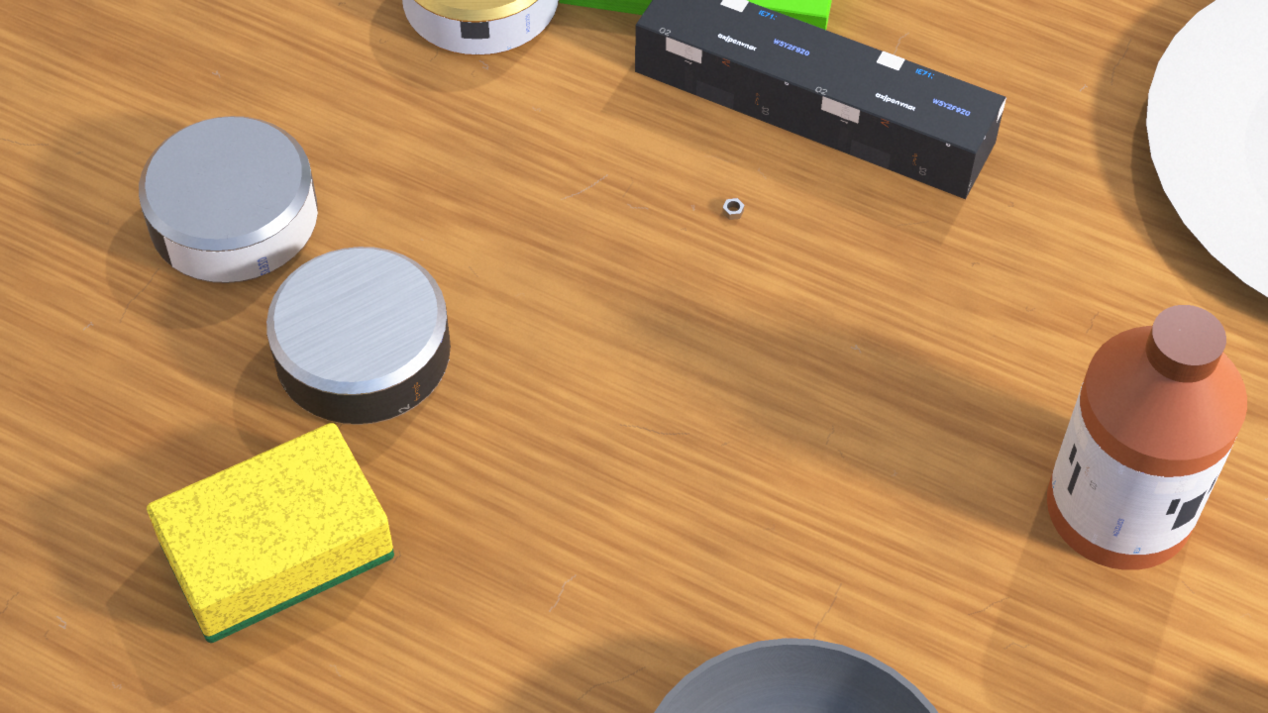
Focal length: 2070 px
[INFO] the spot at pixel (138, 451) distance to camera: 97.6 centimetres.
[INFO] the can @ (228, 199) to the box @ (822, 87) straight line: 30.3 centimetres.
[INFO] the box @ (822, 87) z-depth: 105.3 centimetres.
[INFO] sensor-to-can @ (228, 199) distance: 101.5 centimetres.
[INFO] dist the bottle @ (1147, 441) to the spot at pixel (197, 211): 46.4 centimetres.
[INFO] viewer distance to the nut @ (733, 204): 105.6 centimetres.
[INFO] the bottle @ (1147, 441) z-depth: 86.2 centimetres.
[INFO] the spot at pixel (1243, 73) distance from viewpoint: 109.8 centimetres.
